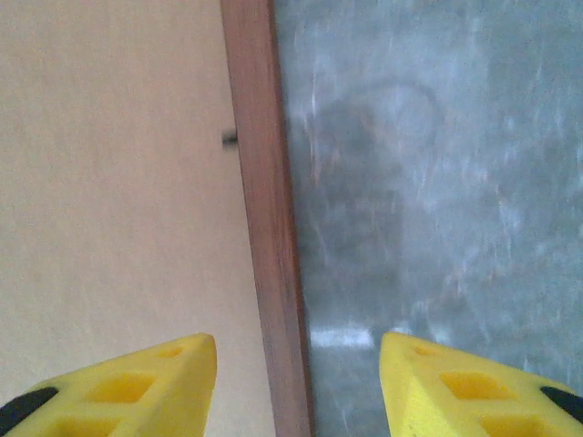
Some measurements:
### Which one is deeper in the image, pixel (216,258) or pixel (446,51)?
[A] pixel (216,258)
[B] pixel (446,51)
A

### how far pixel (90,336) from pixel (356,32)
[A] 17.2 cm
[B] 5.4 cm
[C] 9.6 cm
A

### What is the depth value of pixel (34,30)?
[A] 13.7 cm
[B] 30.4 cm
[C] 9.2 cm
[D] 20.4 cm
A

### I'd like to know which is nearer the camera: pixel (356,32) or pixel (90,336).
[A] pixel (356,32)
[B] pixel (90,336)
A

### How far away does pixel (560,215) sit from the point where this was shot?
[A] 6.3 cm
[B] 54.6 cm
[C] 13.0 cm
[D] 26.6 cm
C

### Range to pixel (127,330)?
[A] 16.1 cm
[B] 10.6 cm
A

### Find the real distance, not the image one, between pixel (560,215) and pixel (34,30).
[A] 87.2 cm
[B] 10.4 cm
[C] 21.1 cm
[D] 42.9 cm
C

